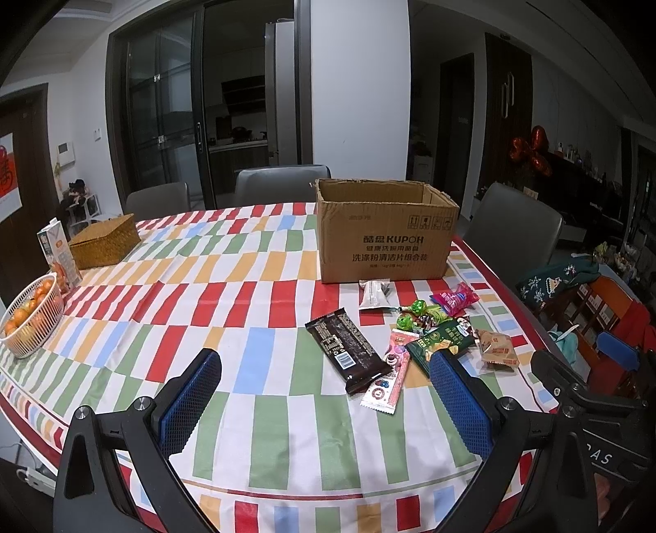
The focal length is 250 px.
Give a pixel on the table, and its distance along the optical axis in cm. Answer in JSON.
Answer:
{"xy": [263, 427], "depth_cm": 23.3}

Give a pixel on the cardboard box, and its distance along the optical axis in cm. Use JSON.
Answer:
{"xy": [388, 242], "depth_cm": 39.4}

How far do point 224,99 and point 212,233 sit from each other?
3424 mm

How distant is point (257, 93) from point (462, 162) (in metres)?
2.89

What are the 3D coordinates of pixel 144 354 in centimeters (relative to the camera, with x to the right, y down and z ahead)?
(-27.4, 11.5, 30.0)

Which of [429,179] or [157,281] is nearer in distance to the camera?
[157,281]

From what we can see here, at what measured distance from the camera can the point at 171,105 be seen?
1203 millimetres

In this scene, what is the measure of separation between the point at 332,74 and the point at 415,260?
1.34 m

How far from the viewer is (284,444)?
218 mm

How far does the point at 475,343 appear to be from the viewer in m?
0.31

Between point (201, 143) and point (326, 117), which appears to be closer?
point (326, 117)

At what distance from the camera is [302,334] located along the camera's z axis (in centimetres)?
34.8

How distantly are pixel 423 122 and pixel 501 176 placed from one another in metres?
1.70

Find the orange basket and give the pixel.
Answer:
(31, 318)

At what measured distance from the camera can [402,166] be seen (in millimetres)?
1440

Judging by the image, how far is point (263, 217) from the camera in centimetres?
72.3

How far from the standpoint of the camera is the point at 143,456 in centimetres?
4.0

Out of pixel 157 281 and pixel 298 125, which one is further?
pixel 298 125

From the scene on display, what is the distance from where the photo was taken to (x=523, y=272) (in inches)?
25.68

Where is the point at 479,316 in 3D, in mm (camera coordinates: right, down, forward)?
(260, 63, 363)
